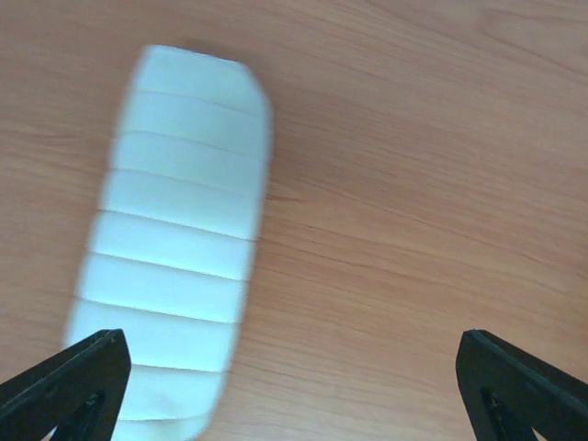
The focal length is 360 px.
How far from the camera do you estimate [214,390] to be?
0.207m

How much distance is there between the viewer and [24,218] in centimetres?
23.1

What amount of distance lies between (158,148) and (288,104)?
0.102 metres

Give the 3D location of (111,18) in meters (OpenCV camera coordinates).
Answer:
(-0.128, -0.146, 0.254)

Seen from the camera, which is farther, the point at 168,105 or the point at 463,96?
the point at 463,96

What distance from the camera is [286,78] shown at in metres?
0.258

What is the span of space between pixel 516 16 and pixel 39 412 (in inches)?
14.54

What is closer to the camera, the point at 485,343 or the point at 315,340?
the point at 485,343

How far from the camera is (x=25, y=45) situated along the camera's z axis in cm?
24.7

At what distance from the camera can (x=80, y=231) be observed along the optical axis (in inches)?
9.14

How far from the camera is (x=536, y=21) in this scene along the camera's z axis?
28.2 cm

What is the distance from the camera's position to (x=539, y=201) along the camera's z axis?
0.857ft

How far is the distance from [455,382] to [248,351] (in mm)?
140

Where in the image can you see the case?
[175, 248]

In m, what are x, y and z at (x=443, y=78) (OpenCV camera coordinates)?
(0.115, -0.108, 0.268)

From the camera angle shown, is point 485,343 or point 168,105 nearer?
point 485,343

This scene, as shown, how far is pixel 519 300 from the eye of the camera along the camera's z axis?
25.0 cm

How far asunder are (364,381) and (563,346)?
14.4 centimetres
